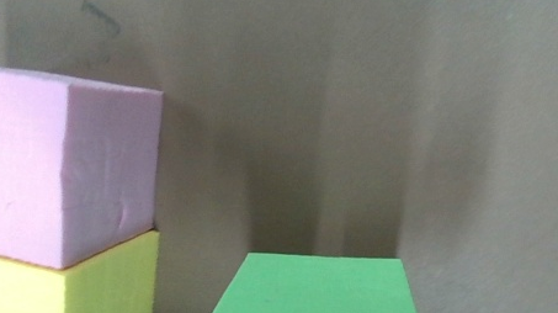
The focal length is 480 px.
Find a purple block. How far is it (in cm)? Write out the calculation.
Location: (52, 155)
Edge pixels: (41, 264), (55, 75)
Span in pixels = sqrt((55 - 41)**2 + (264 - 75)**2) = 190 px
Physical span ~ 6.3 cm
Depth = focal length * physical span / span in pixels = 480 * 6.3 / 190 = 15.9 cm
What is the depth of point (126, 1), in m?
0.20
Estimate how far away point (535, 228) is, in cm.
19.5
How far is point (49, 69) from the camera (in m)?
0.21
